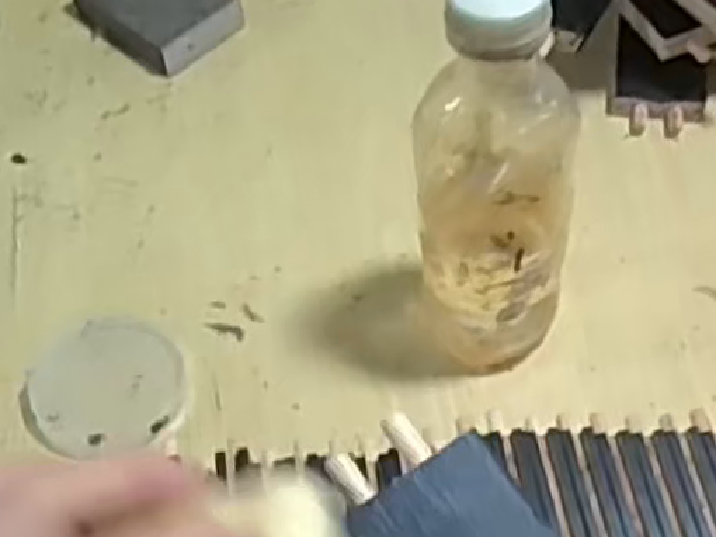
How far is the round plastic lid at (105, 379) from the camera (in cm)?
56.2
